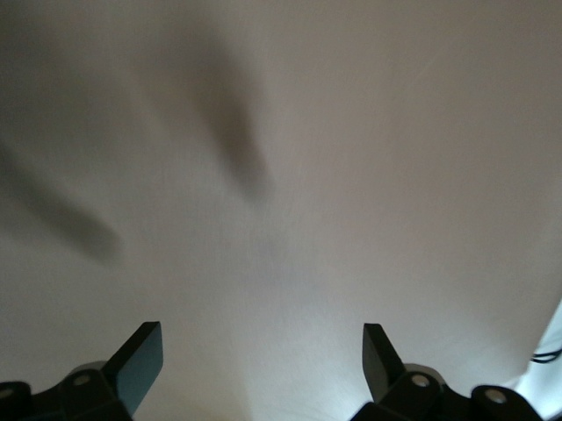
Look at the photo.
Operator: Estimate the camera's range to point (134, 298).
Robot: 7.4in
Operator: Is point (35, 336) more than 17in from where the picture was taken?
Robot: No
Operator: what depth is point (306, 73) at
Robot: 6.2in
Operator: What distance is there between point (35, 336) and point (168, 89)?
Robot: 5.8in
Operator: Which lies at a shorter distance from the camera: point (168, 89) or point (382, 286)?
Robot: Point (168, 89)
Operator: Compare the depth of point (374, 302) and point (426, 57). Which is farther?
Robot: Point (374, 302)
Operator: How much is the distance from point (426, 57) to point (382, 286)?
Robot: 6.9in
